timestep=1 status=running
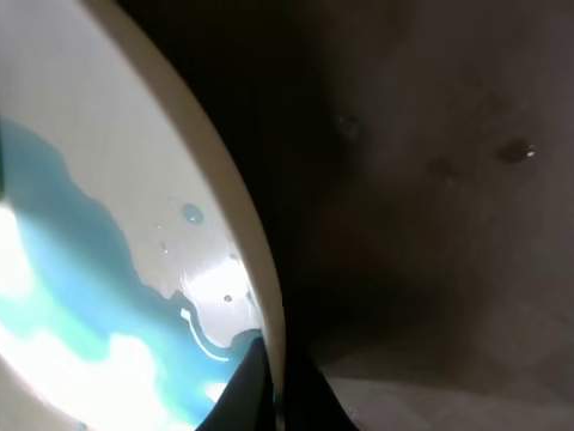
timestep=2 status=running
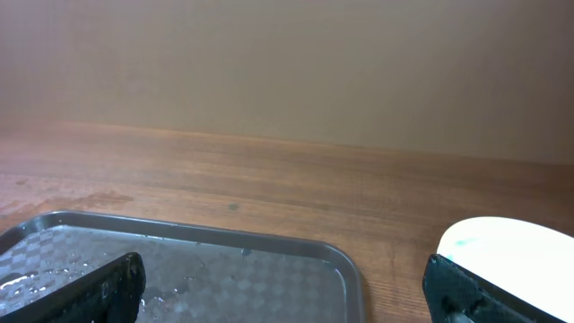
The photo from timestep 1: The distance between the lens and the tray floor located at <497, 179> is 6 cm.
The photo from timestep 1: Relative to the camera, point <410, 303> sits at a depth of 8 cm.
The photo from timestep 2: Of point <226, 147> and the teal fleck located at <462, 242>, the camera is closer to the teal fleck located at <462, 242>.
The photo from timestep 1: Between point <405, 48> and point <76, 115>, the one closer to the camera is point <405, 48>.
